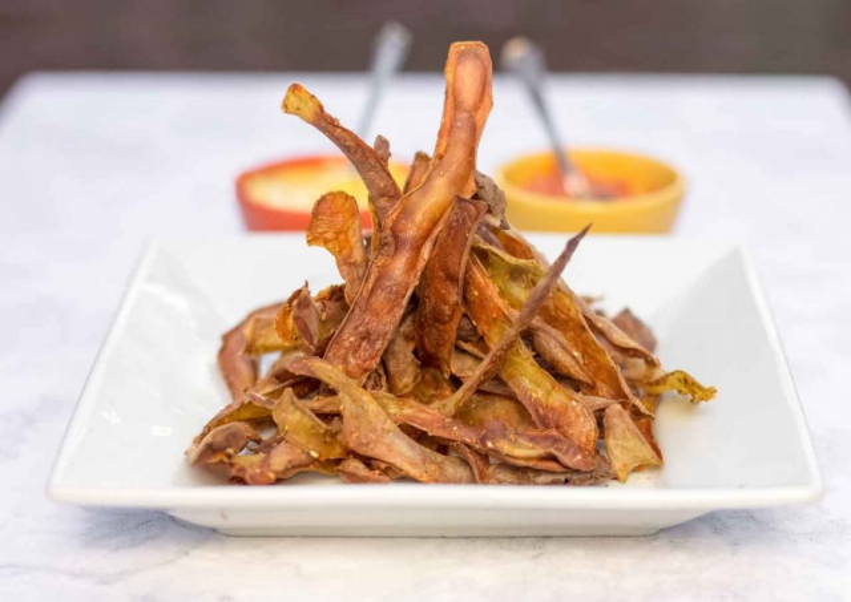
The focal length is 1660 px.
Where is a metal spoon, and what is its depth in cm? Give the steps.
Location: (533, 83)
Edge pixels: (513, 37), (581, 197)
Size in pixels = √((581 − 513)² + (197 − 37)²) = 174 px
Real size ≈ 7.7 cm
Depth = focal length × real size / size in pixels = 1660 × 7.7 / 174 = 73.5 cm
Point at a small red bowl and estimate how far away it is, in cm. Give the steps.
Location: (298, 190)
Edge pixels: (240, 202), (406, 170)
Size in pixels = √((406 − 240)² + (202 − 170)²) = 169 px
Real size ≈ 7.1 cm
Depth = focal length × real size / size in pixels = 1660 × 7.1 / 169 = 69.7 cm
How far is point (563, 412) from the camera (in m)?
0.473
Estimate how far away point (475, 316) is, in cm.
48.6
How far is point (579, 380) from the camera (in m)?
0.492
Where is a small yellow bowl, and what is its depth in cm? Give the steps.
Location: (599, 213)
Edge pixels: (503, 190), (682, 194)
Size in pixels = √((682 − 503)² + (194 − 190)²) = 179 px
Real size ≈ 7.1 cm
Depth = focal length × real size / size in pixels = 1660 × 7.1 / 179 = 65.8 cm
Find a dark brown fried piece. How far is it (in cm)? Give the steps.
Location: (418, 218)
Edge pixels: (349, 375), (487, 51)
Size in pixels = √((487 − 349)² + (375 − 51)²) = 352 px
Real size ≈ 10.1 cm
Depth = focal length × real size / size in pixels = 1660 × 10.1 / 352 = 47.6 cm
